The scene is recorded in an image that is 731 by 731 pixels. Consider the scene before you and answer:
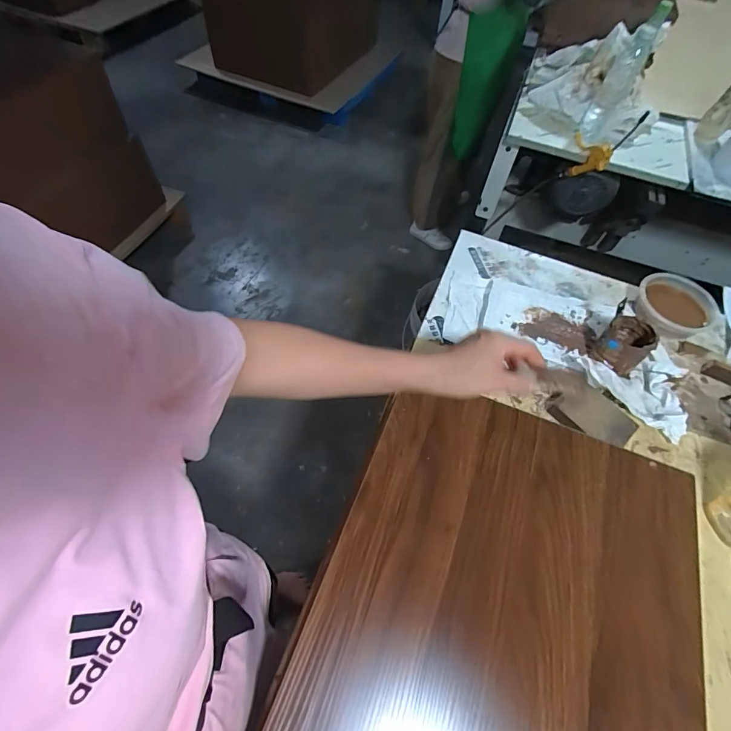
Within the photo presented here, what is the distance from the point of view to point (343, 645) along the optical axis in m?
0.36

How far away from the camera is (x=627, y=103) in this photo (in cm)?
96.3

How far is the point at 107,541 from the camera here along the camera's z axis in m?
0.20

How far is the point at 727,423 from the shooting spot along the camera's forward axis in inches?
24.27

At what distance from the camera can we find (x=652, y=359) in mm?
626

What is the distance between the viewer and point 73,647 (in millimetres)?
182

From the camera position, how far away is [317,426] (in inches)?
57.43

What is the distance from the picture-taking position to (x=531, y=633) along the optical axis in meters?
0.37

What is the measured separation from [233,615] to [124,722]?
155 mm

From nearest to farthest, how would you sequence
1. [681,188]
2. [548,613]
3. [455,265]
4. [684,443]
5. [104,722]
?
[104,722], [548,613], [684,443], [455,265], [681,188]

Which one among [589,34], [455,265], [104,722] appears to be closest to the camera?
[104,722]

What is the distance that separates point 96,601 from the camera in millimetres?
193

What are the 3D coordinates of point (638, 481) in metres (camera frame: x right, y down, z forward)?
(0.308, 0.131, 0.456)

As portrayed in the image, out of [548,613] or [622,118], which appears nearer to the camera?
[548,613]

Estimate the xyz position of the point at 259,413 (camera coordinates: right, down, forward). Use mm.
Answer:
(-385, 176, 1476)

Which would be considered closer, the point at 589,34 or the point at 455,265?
the point at 455,265

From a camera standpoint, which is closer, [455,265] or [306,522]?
[455,265]

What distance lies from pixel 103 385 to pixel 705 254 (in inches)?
75.18

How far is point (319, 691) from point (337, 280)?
5.144ft

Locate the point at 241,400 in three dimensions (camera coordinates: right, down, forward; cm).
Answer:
(-45.2, 12.9, 147.8)

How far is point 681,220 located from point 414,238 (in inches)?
41.93

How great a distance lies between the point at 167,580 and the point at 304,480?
1.18 metres

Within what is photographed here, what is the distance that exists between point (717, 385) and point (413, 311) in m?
0.93
